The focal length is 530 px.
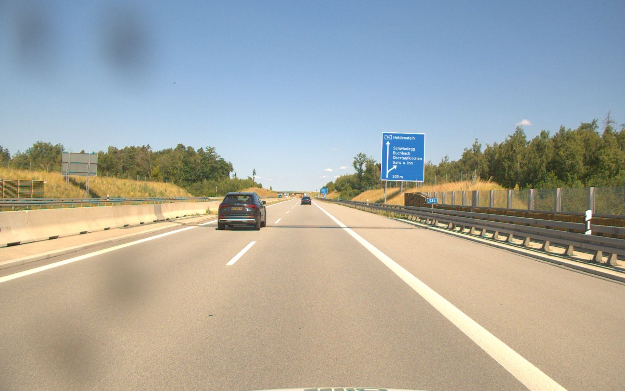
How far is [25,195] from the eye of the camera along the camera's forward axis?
41202 millimetres

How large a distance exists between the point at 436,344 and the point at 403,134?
60345mm

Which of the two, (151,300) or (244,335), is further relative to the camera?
(151,300)

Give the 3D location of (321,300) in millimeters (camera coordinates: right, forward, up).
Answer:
(51, 7704, -1510)

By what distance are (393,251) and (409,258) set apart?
1.54 metres

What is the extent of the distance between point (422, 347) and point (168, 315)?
323 cm

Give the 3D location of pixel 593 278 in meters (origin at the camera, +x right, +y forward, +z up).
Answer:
(5.28, 10.05, -1.57)

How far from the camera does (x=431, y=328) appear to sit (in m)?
6.21

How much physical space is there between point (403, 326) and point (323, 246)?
9.88 metres

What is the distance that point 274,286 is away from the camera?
901cm

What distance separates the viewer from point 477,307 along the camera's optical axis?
737 cm

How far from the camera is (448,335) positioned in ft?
19.2

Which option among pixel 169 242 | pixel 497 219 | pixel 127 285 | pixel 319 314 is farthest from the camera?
pixel 497 219

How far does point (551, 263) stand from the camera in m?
12.4

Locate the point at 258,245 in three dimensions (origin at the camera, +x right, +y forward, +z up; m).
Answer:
(-1.80, 15.95, -1.54)

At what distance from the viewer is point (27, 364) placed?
472 cm

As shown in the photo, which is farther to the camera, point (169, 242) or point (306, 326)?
point (169, 242)

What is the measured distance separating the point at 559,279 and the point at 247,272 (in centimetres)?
599

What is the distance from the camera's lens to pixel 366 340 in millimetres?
5573

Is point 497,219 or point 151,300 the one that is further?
point 497,219

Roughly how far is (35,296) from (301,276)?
447 cm

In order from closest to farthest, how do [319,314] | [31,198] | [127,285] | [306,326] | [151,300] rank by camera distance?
1. [306,326]
2. [319,314]
3. [151,300]
4. [127,285]
5. [31,198]

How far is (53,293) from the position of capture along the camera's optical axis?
8107 millimetres
